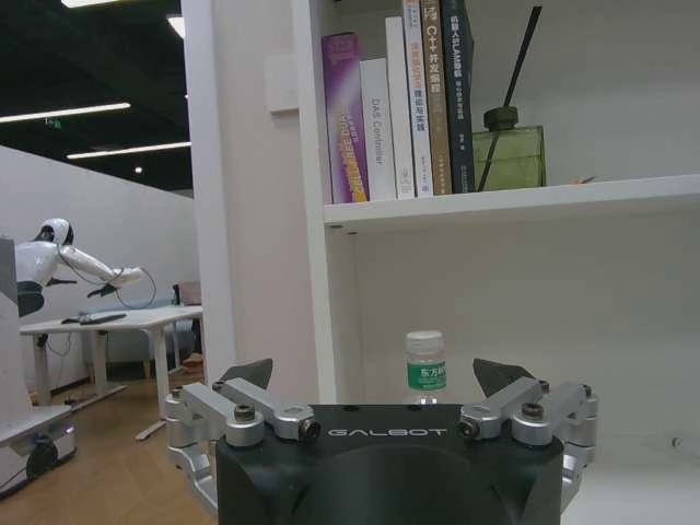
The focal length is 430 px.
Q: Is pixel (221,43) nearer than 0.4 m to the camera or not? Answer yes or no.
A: No.
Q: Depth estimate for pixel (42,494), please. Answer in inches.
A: 80.2 in.
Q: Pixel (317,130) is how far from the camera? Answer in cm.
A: 44.4 cm.
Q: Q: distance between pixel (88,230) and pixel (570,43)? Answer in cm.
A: 439.9 cm.
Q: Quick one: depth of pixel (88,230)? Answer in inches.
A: 158.4 in.
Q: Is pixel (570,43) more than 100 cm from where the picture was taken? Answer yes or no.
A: No.
